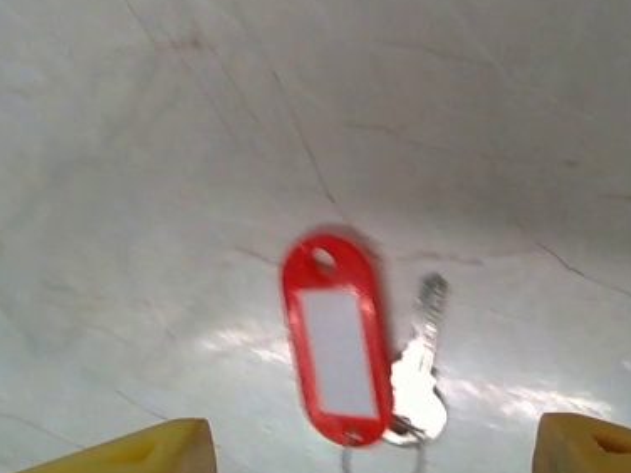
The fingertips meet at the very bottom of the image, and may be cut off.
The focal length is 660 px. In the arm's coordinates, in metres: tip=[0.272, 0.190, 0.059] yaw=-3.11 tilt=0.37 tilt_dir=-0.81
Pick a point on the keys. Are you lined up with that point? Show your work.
Keys: at (336, 337)
Spot straight below the gripper: (429, 329)
Error right in the image ≈ -0.020 m
Error up in the image ≈ -0.003 m
Image right, in the arm's axes = (cos(yaw), sin(yaw)) = (cos(-3.11), sin(-3.11)) = (-1.000, -0.032)
Image up, in the arm's axes = (-sin(yaw), cos(yaw)) = (0.032, -1.000)
Move = error right × image right + error up × image up = -0.020 × (-1.000, -0.032) + (-0.003) × (0.032, -1.000) = (0.020, 0.004) m
Goal = tip + move = (0.272, 0.190) + (0.020, 0.004) = (0.292, 0.194) m
Length of the move = √(0.020² + 0.004²) = 0.02040 m
Lined up (within 0.02 m)? 0.02040 ≥ 0.02, so no
